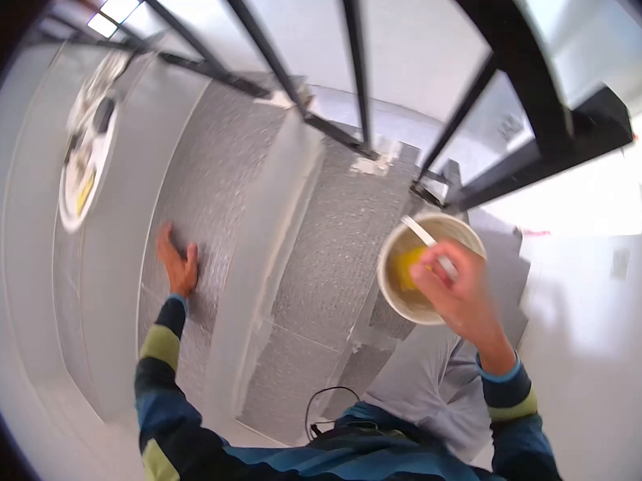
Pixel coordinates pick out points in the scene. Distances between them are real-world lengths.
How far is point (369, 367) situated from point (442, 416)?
1.373 feet

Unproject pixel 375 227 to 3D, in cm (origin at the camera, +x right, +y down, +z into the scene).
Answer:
(13.8, -3.3, 61.8)

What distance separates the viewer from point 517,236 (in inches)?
62.35

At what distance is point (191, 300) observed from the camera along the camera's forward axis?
1.612ft

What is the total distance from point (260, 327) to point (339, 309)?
0.24 meters

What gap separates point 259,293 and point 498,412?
63.6 cm

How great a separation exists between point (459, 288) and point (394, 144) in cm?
51.0

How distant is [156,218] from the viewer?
1.694 ft

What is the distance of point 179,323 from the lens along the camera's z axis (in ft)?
1.42

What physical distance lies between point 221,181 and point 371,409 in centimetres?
60.3

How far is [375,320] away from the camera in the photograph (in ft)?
2.67

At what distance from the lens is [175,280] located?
0.46 meters

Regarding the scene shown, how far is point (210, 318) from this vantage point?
486mm

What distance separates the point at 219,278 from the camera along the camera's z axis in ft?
1.57

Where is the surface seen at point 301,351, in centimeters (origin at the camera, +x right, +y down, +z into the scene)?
(-6.2, 31.9, 66.3)

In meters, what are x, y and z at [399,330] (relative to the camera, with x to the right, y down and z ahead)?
(0.277, 0.321, 0.805)

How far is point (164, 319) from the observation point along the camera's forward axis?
42.0 centimetres

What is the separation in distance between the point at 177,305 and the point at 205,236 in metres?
0.16
